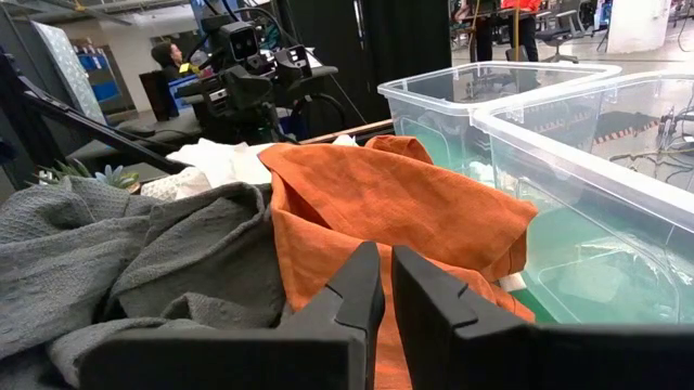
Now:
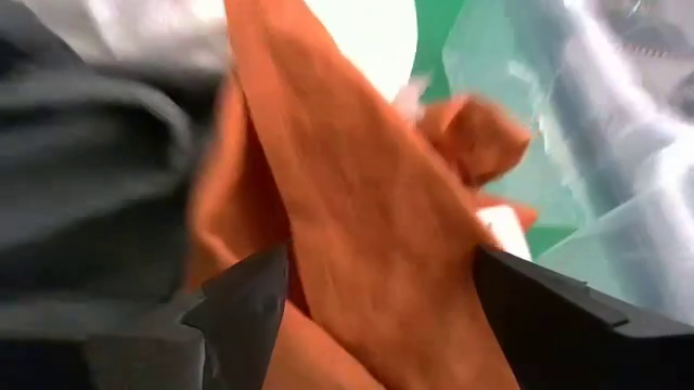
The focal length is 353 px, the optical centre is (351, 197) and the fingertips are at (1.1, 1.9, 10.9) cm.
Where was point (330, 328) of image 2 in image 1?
[353, 235]
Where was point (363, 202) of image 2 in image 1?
[342, 181]
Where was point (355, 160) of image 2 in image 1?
[331, 170]
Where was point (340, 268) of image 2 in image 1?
[343, 211]
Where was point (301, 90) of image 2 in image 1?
[301, 162]
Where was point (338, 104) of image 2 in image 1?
[317, 156]
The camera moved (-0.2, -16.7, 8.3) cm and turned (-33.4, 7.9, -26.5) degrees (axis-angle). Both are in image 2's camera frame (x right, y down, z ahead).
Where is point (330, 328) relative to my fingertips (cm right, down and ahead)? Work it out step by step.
In image 1: (353, 235)
Lens distortion: small
With the camera's turn undone = (353, 235) rotated by (33.4, -7.9, 26.5) degrees = (335, 6)
Shift in y = 6 - 328 = -322 px
Pixels from centre = 6 - 197 = -191 px
Depth = (focal length * move down - pixels from centre * move ahead) / shift = (353 * (-16.7) - (-191) * 8.3) / (-322) = (-5895.1 - (-1585.3)) / (-322) = -4309.8 / (-322) = 13.4 cm
Right of the camera = (x - centre x) * depth / focal length = (330 - 351) * 13.4 / 353 = -0.8 cm
Down from the camera = (y - centre y) * depth / focal length = (328 - 197) * 13.4 / 353 = 5.0 cm
From the fingertips = (right, down, depth) - fingertips = (-0.8, 5.0, 13.4) - (1.1, 1.9, 10.9) = (-1.9, 3.1, 2.5) cm
Would closing now pinch that exact spot? no
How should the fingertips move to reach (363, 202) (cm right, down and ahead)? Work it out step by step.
In image 1: (342, 181)
Lens distortion: small
With the camera's turn undone = (342, 181) rotated by (33.4, -7.9, 26.5) degrees = (352, -69)
Shift in y = -69 - 202 = -271 px
Pixels from centre = -69 - 197 = -266 px
Depth = (focal length * move down - pixels from centre * move ahead) / shift = (353 * (-16.7) - (-266) * 8.3) / (-271) = (-5895.1 - (-2207.8)) / (-271) = -3687.3 / (-271) = 13.6 cm
Right of the camera = (x - centre x) * depth / focal length = (363 - 351) * 13.6 / 353 = 0.5 cm
Down from the camera = (y - centre y) * depth / focal length = (202 - 197) * 13.6 / 353 = 0.2 cm
From the fingertips = (right, down, depth) - fingertips = (0.5, 0.2, 13.6) - (1.1, 1.9, 10.9) = (-0.6, -1.7, 2.7) cm
Would closing now pinch that exact spot? no
